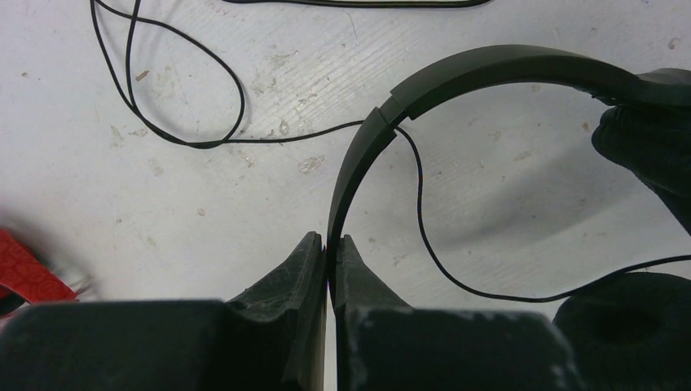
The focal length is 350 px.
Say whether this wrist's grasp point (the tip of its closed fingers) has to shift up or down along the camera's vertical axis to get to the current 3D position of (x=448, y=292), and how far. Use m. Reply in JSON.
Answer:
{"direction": "down", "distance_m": 0.056}

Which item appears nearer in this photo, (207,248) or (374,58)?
(374,58)

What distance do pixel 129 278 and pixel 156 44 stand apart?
203 millimetres

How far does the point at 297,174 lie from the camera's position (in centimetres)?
26.5

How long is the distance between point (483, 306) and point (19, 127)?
0.400m

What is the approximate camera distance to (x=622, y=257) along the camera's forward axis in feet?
0.827

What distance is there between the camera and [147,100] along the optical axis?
0.262m

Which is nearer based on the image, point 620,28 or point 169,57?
point 620,28

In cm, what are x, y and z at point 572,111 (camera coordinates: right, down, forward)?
(14.8, -5.7, 22.6)

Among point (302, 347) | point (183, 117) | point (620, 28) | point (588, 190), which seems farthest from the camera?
point (183, 117)

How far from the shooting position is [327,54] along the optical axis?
0.772 ft

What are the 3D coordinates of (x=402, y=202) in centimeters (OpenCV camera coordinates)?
(4.3, 0.2, 26.1)

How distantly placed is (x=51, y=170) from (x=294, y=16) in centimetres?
24.0

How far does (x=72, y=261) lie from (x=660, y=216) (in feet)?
1.555

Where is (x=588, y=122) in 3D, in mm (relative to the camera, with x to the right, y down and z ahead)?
(160, -50, 227)

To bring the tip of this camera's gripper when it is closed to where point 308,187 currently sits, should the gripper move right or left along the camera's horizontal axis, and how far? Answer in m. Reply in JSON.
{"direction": "left", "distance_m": 0.021}

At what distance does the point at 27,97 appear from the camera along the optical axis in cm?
27.3

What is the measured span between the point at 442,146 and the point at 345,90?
77mm

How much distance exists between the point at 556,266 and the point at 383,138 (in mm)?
219

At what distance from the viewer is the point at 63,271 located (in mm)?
323

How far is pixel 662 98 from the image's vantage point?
4.21 inches

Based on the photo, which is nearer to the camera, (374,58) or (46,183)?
(374,58)

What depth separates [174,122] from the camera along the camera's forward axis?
0.867 ft

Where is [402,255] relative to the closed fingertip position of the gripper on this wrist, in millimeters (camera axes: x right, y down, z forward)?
(51, 26, 125)

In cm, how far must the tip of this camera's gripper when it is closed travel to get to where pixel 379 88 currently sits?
13.1

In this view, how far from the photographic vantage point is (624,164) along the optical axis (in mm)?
123

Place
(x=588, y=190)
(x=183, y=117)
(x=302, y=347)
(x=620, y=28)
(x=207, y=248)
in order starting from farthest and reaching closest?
(x=207, y=248) → (x=183, y=117) → (x=588, y=190) → (x=620, y=28) → (x=302, y=347)
